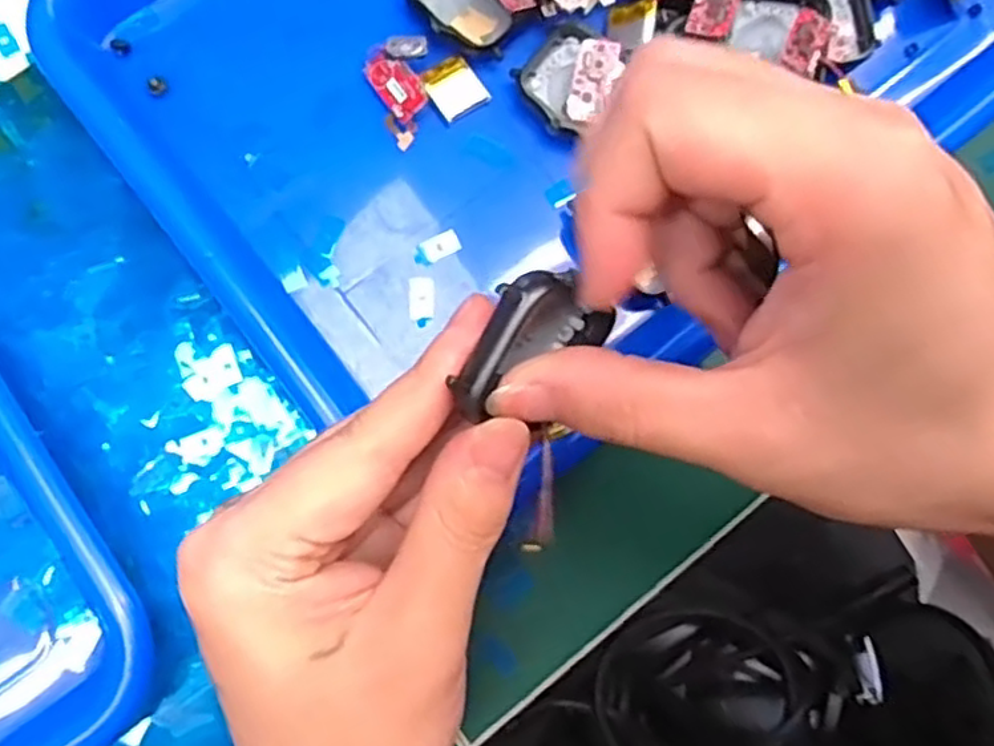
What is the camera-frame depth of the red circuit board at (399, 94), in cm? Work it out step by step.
Edge pixels: (373, 52), (413, 140)
Physical size across the view: about 3.6 cm
Apparent size = sqrt((413 - 373)^2 + (140 - 52)^2) = 97 px
Focal length: about 810 px
Depth = focal length * physical size / apparent size = 810 * 3.6 / 97 = 30.1 cm
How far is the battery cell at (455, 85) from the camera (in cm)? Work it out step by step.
Edge pixels: (440, 62), (468, 112)
Physical size across the view: about 2.1 cm
Apparent size = sqrt((468 - 440)^2 + (112 - 62)^2) = 57 px
Depth = focal length * physical size / apparent size = 810 * 2.1 / 57 = 29.8 cm
